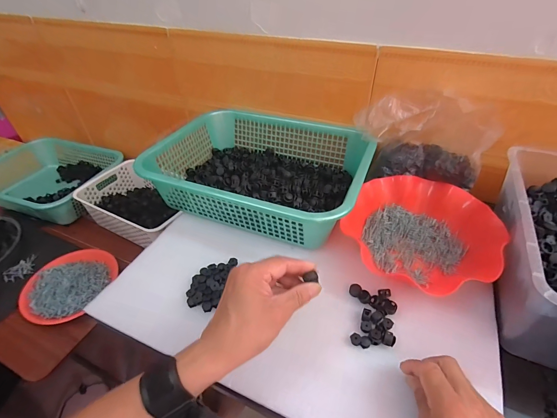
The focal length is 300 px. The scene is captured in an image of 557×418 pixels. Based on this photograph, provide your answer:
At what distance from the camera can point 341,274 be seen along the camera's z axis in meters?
0.450

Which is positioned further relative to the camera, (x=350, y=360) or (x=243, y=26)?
(x=243, y=26)

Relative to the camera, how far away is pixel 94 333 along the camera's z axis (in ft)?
2.867

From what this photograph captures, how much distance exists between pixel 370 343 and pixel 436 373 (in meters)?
0.089

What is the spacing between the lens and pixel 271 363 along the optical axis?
1.187 feet

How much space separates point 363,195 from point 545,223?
0.831 ft

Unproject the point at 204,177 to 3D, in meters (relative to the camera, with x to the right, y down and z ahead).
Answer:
(-0.147, -0.063, 0.602)

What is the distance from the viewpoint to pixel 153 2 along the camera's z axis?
0.764 m

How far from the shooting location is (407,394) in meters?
0.332

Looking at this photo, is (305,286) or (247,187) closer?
(305,286)

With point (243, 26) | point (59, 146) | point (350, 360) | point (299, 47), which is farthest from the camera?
point (59, 146)

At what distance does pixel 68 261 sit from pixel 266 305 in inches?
26.38

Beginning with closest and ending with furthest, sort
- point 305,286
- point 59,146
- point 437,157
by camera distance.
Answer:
point 305,286, point 437,157, point 59,146

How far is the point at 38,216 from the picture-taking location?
2.854ft

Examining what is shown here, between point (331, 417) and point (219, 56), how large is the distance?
0.663 meters

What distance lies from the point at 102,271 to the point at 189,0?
739mm

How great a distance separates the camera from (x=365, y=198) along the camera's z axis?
52.5 cm

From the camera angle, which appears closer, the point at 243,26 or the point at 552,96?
the point at 552,96

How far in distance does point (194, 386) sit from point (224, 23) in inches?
38.04

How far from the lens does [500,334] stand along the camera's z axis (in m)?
0.379

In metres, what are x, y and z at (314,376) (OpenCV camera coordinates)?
(0.043, 0.198, 0.358)

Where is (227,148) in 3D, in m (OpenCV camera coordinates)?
(-0.120, -0.142, 0.717)

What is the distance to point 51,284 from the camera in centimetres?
67.9
